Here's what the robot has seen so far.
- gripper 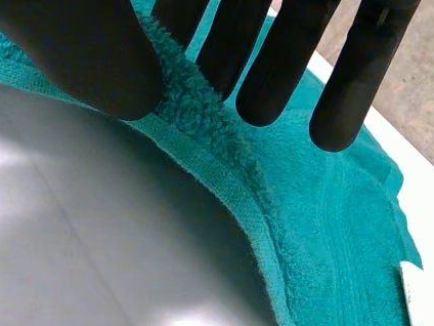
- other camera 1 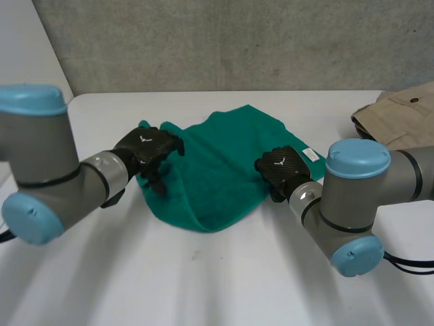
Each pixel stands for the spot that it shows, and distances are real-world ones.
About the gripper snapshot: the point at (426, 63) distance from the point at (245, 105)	518 mm.
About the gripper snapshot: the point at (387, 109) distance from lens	591 mm.
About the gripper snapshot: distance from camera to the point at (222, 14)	130 mm.
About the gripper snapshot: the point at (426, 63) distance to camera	553 mm.
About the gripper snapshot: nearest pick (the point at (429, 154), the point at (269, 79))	The point at (269, 79).
